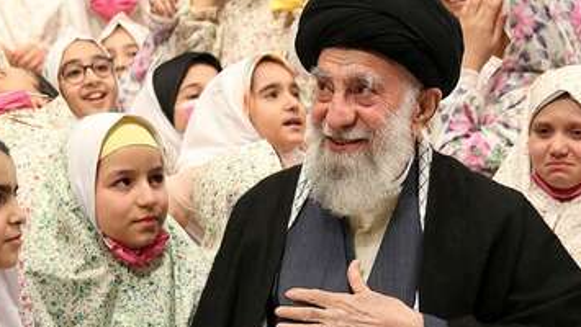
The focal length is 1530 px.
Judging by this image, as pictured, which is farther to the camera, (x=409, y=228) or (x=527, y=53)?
(x=527, y=53)

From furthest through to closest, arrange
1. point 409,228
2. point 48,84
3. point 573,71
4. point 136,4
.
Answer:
point 136,4 → point 48,84 → point 573,71 → point 409,228

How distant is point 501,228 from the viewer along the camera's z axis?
363 centimetres

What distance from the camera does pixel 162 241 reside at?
438 cm

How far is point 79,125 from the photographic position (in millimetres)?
4443

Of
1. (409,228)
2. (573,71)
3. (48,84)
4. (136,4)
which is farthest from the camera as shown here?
(136,4)

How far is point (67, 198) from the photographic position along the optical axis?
4.40 metres

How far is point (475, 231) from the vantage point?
11.9 feet

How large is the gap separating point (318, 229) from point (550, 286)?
0.57m

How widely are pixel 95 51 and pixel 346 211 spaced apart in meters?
2.70

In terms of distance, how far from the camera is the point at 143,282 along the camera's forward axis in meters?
4.36

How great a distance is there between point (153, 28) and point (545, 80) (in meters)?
2.31

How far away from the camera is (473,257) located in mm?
3589

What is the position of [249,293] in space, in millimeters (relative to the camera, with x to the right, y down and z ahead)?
(-98, 310, 3643)

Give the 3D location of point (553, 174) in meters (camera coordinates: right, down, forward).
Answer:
(0.79, 0.03, 4.60)

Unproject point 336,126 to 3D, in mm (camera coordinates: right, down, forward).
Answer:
(109, -88, 3647)

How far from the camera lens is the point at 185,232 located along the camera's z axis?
15.4ft

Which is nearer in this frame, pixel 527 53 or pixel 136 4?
pixel 527 53

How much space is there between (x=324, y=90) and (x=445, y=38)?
321mm

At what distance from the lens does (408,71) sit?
3703 millimetres

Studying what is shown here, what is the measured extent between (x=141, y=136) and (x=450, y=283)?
121 centimetres

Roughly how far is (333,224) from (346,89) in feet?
1.08

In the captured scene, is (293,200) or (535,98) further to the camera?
(535,98)
